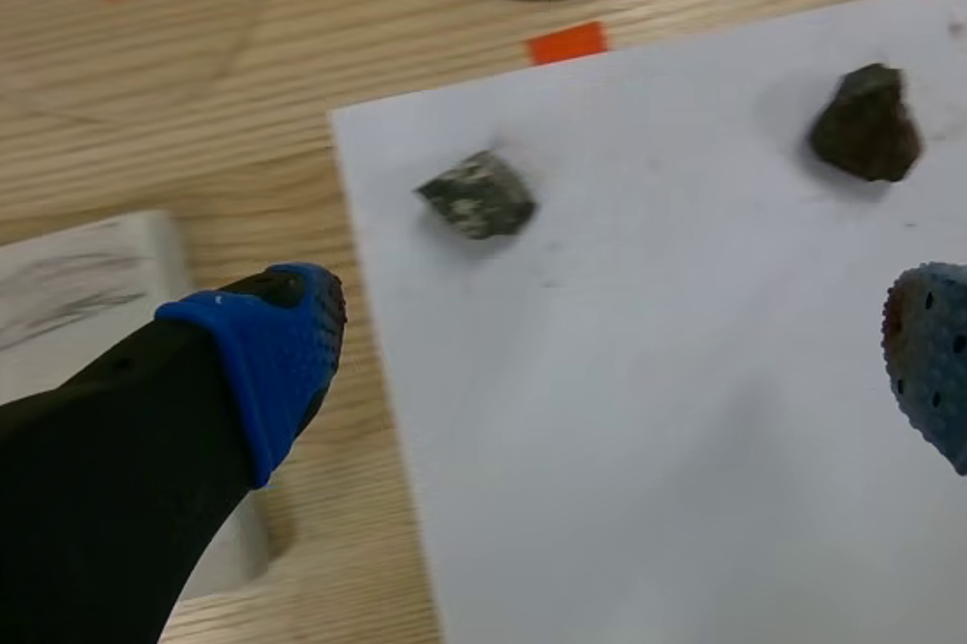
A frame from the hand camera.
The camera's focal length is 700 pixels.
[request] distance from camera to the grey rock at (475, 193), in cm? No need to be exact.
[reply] 16 centimeters.
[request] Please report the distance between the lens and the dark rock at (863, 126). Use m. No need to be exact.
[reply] 0.16 meters.
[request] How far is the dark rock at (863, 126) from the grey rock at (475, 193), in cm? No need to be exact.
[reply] 9 centimeters.
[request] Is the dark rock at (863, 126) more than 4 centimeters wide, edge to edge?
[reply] No.
